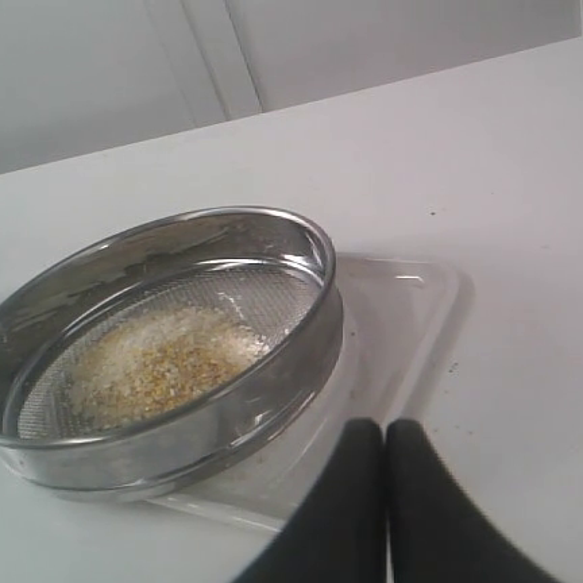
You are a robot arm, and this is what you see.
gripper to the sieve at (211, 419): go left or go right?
Left
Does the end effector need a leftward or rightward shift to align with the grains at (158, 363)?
Left
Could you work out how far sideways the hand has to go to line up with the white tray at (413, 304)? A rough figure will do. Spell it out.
Right: three centimetres
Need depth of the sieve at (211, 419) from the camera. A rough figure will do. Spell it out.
Thirty-one centimetres
